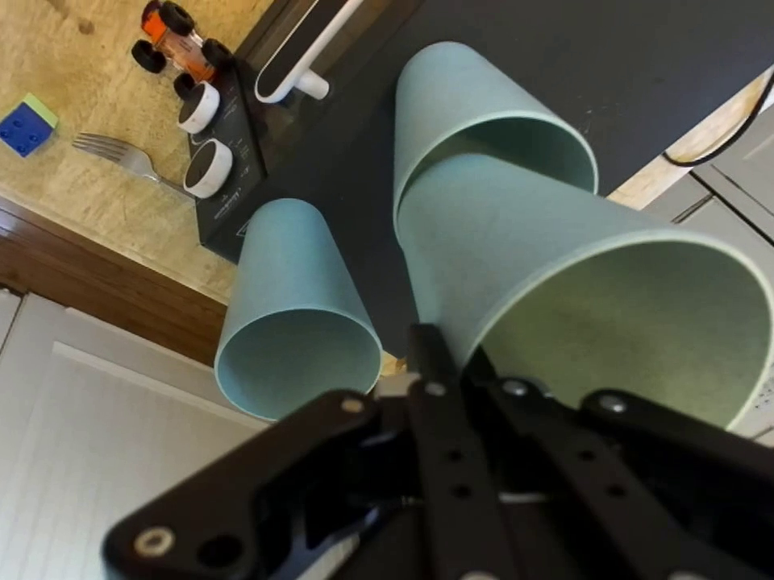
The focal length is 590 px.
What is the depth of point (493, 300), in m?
0.142
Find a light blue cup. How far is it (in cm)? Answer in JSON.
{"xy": [297, 347], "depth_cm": 37.4}
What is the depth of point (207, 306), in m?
1.967
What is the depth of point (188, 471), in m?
1.851
